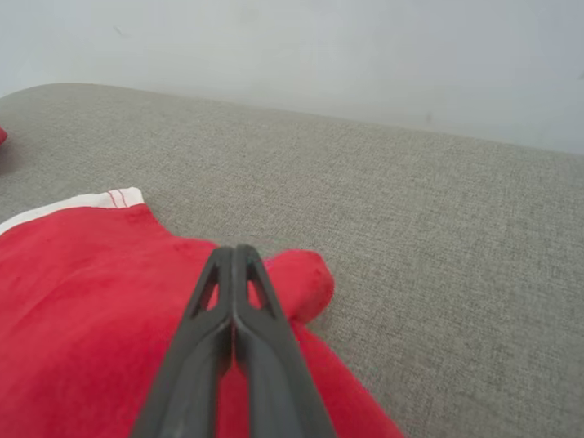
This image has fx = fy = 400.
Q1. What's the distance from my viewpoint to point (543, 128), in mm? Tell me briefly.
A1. Estimated at 383 millimeters.

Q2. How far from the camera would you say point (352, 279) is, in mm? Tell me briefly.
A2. Approximately 180 millimeters.

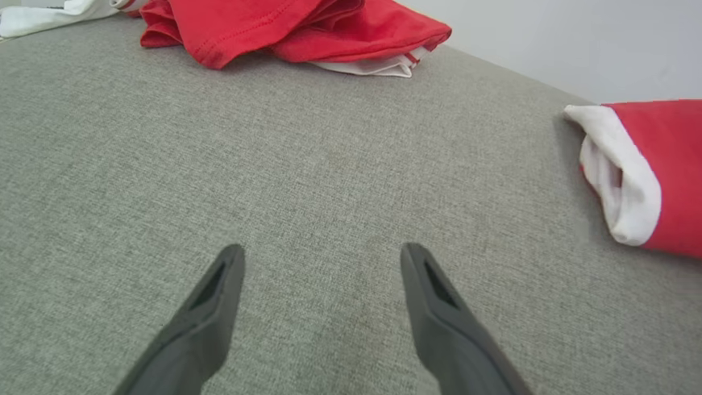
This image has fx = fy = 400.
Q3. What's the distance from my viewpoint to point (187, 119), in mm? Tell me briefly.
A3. Estimated at 200 millimeters.

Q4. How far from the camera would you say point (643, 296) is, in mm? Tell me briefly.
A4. Approximately 196 millimeters.

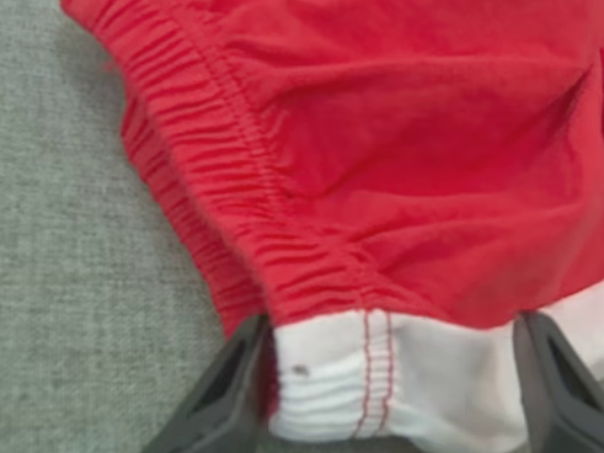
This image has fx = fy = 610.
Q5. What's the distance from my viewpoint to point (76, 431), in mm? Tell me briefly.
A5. Estimated at 92 millimeters.

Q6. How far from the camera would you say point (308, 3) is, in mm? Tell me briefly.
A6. Approximately 127 millimeters.

